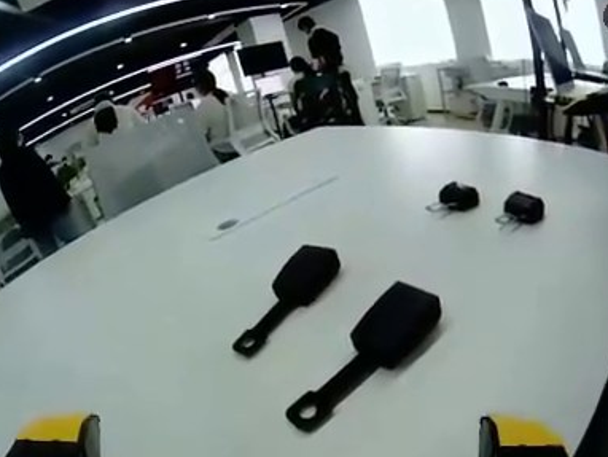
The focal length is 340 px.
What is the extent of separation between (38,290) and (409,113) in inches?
180.70

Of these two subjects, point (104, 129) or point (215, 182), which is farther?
point (104, 129)

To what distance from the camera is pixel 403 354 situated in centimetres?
24.6

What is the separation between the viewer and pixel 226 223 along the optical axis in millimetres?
632

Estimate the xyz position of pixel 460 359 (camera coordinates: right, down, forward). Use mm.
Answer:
(128, 102, 236)

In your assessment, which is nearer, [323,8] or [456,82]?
[456,82]

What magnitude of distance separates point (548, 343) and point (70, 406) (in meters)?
0.48

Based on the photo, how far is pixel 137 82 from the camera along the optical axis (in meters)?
5.33

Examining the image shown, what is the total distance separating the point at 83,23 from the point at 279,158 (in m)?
4.23

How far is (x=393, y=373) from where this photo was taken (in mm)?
245

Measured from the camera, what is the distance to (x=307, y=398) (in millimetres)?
238

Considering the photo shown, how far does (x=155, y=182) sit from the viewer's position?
3.643 ft

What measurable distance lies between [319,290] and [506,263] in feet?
0.70

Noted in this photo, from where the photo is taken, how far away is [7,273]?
2.15 m

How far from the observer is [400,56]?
178.01 inches

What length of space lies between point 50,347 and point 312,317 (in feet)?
1.37

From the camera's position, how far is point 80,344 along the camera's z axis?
382mm

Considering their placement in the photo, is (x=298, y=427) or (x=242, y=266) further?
(x=242, y=266)

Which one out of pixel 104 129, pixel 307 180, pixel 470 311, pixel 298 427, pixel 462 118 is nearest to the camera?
pixel 298 427

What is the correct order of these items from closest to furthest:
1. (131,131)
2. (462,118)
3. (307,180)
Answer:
(307,180)
(131,131)
(462,118)

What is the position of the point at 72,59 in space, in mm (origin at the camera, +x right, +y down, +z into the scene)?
(-3535, -2748, 3865)

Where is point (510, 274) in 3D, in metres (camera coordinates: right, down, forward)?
(0.217, 0.044, 0.305)

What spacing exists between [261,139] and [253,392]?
2.87 meters
